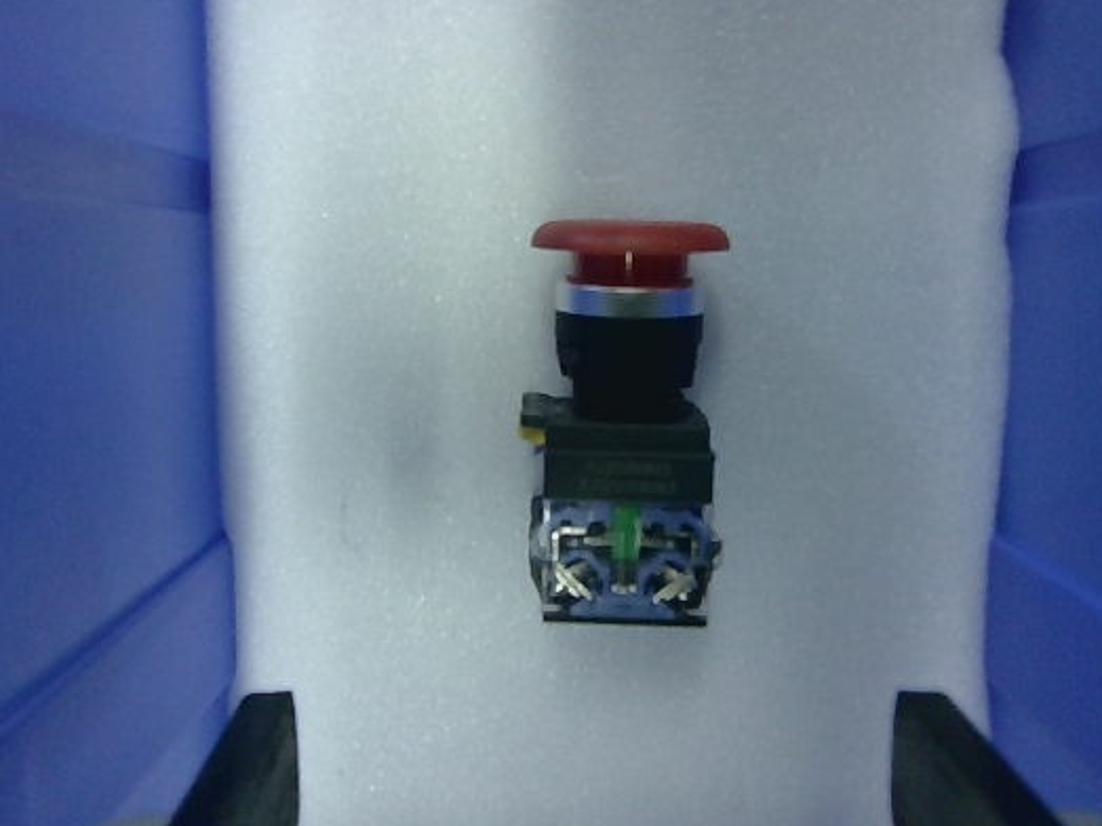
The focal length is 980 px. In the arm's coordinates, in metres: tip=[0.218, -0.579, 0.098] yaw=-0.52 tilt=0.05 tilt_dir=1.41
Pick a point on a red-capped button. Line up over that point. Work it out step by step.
Red-capped button: pixel (631, 430)
Where the gripper would land: (590, 600)
Error right in the picture ≈ 0.007 m
Error up in the picture ≈ 0.043 m
Picture right, in the arm's axes = (cos(yaw), sin(yaw)) = (cos(-0.52), sin(-0.52)) = (0.868, -0.497)
Picture up, in the arm's axes = (-sin(yaw), cos(yaw)) = (0.497, 0.868)
Move = error right × picture right + error up × picture up = 0.007 × (0.868, -0.497) + 0.043 × (0.497, 0.868) = (0.027, 0.034) m
Target = tip + move = (0.218, -0.579) + (0.027, 0.034) = (0.245, -0.545) m
Length of the move = √(0.027² + 0.034²) = 0.043 m
Lined up before the move (within 0.02 m)? 0.043 ≥ 0.02, so no
